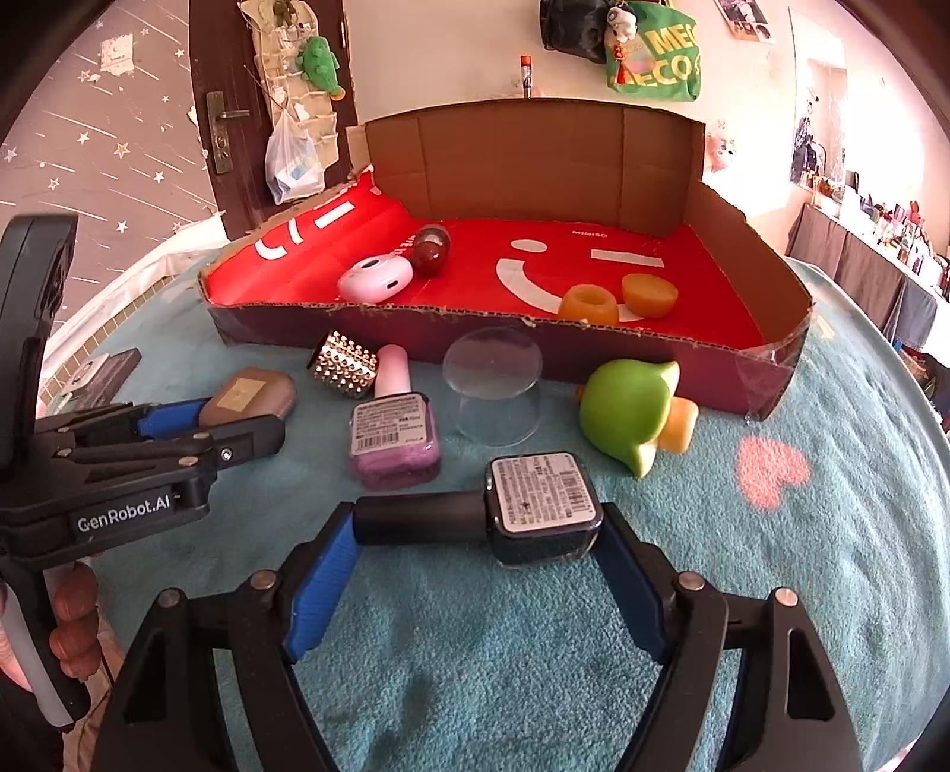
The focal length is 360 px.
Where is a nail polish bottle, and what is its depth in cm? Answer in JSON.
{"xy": [393, 443], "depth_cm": 13.1}
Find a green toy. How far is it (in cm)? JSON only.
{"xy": [631, 414], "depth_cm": 12.3}
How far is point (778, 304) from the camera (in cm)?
12.4
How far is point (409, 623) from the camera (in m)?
0.102
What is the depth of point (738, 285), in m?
0.172
